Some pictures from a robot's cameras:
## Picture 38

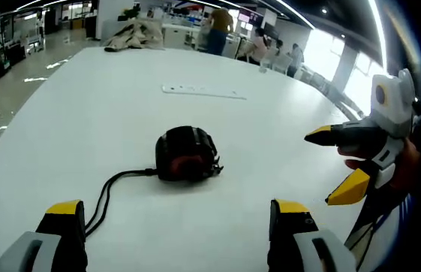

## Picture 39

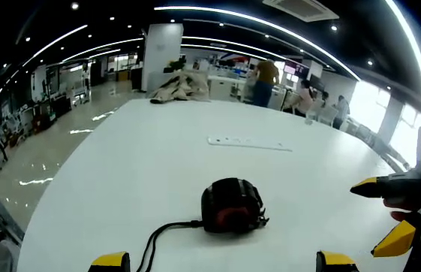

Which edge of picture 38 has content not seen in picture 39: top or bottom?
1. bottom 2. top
1.

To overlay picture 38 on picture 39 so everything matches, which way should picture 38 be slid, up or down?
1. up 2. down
2.

